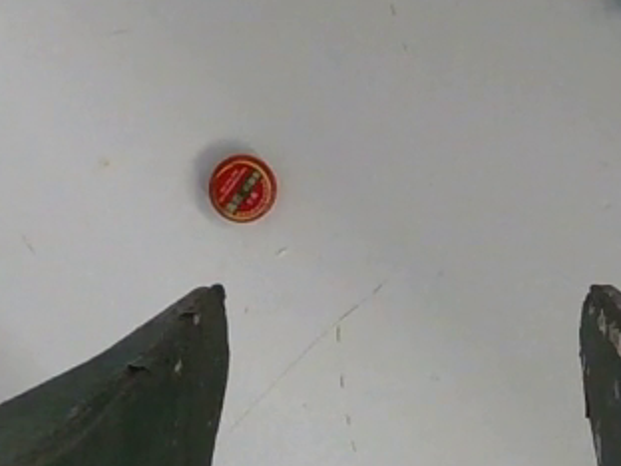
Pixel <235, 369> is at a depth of 35 centimeters.
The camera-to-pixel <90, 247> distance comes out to 35 centimeters.
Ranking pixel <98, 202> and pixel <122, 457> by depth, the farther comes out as pixel <98, 202>.
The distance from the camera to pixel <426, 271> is 34 centimeters.
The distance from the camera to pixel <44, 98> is 35 centimeters.
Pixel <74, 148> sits 35 centimeters from the camera.
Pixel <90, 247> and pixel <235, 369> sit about 7 centimeters from each other.
